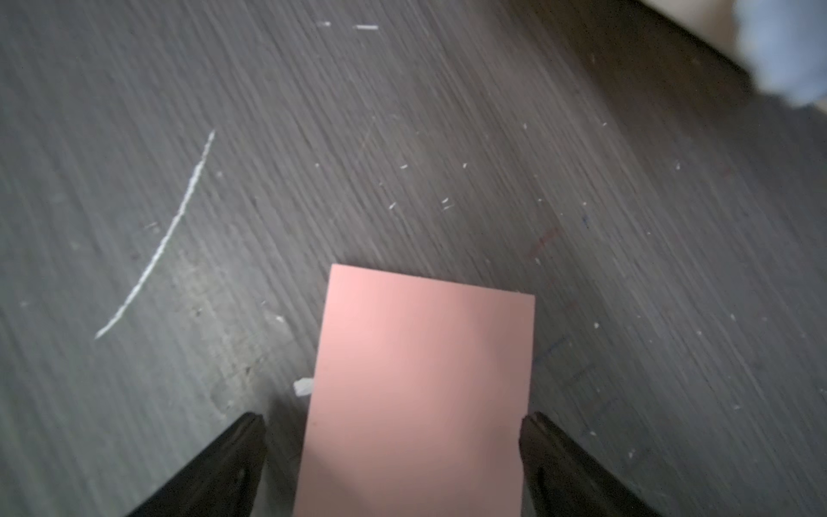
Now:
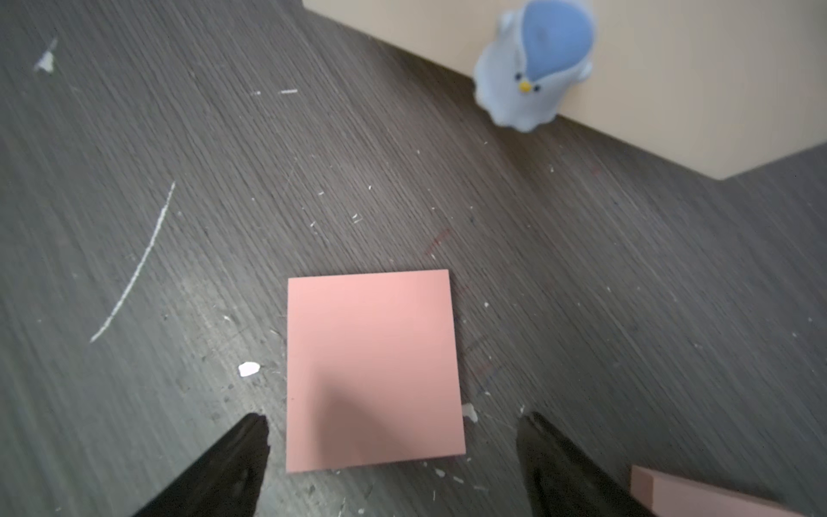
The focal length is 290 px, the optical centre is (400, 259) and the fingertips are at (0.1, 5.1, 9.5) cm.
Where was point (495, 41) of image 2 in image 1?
out of view
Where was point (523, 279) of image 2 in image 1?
[640, 298]
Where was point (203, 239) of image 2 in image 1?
[250, 212]
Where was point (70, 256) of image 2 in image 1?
[68, 219]
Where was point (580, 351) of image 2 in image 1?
[698, 389]
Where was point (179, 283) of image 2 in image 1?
[217, 268]
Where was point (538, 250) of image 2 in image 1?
[658, 263]
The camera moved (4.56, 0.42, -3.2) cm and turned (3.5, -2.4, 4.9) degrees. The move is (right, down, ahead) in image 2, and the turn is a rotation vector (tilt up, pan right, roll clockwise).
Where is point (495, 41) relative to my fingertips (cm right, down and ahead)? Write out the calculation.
Match in image 1: out of view, so can't triangulate
Estimated depth ≈ 8.4 cm
Right of the camera ≈ 2.8 cm
Down from the camera ≈ -5.9 cm
From the fingertips = (right, down, depth) − fingertips = (2.8, -5.9, 8.4) − (0.1, 5.1, 9.5) = (2.7, -11.0, -1.1) cm
Is that point where the fingertips would close? no
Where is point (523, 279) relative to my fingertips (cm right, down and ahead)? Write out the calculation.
Match in image 1: (640, 298)
Lens distortion: small
Without the rotation = (640, 298) rotated by (-3.5, 2.4, -4.9) degrees = (667, 296)
Shift in x = 667 − 523 = 144 px
Pixels from centre = 667 − 400 = 267 px
Depth = (focal length × move right − pixels from centre × move ahead) ÷ shift = (290 × 4.56 − 267 × (-3.2)) ÷ 144 = (1322.4 − (-854.4)) ÷ 144 = 2176.8 ÷ 144 = 15.1 cm
Right of the camera = (x − centre x) × depth ÷ focal length = (523 − 400) × 15.1 ÷ 290 = 6.4 cm
Down from the camera = (y − centre y) × depth ÷ focal length = (279 − 259) × 15.1 ÷ 290 = 1.0 cm
From the fingertips = (right, down, depth) − fingertips = (6.4, 1.0, 15.1) − (0.1, 5.1, 9.5) = (6.3, -4.1, 5.6) cm
Is that point where the fingertips would close? no
